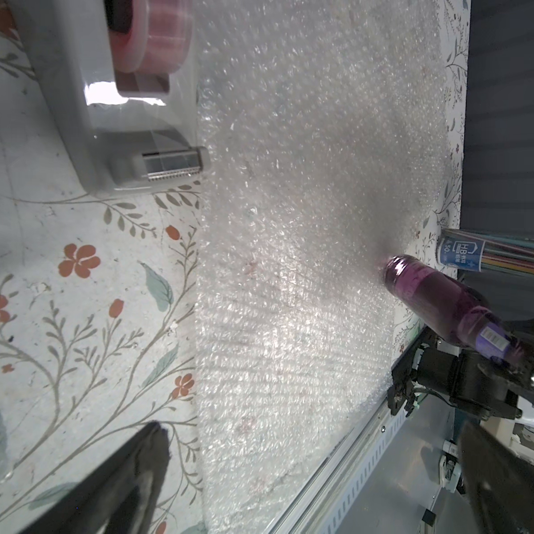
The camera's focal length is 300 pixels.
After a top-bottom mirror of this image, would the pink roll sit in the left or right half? Left
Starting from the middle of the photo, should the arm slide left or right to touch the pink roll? Left
